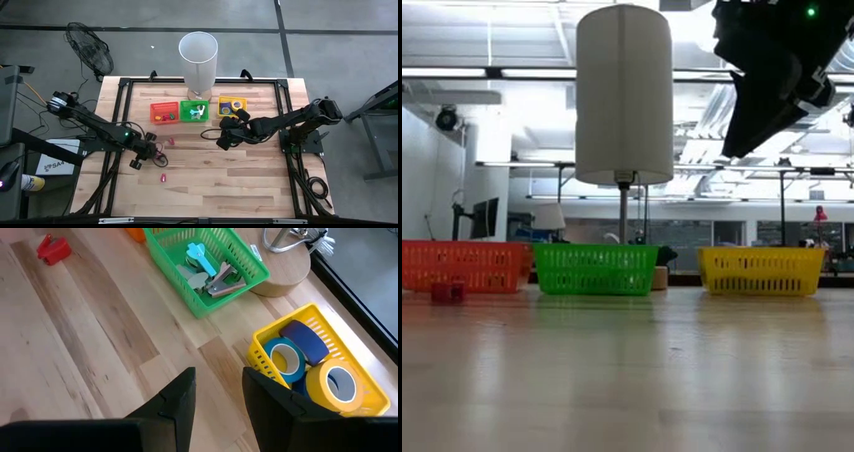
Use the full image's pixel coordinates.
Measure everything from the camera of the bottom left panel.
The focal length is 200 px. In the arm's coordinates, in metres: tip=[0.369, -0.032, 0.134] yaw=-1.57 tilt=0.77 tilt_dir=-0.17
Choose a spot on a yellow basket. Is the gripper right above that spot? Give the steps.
Yellow basket: pixel (336, 339)
Spot straight below the gripper: (192, 402)
Error right in the image ≈ 0.178 m
Error up in the image ≈ 0.076 m
Image right, in the arm's axes = (cos(yaw), sin(yaw)) = (cos(-1.57), sin(-1.57)) = (0.001, -1.000)
Image up, in the arm's axes = (-sin(yaw), cos(yaw)) = (1.000, 0.001)
Move = error right × image right + error up × image up = 0.178 × (0.001, -1.000) + 0.076 × (1.000, 0.001) = (0.076, -0.178) m
Target = tip + move = (0.369, -0.032) + (0.076, -0.178) = (0.445, -0.210) m
Distance to move = √(0.076² + (-0.178)²) = 0.194 m
Lined up (within 0.02 m)? 0.194 ≥ 0.02, so no
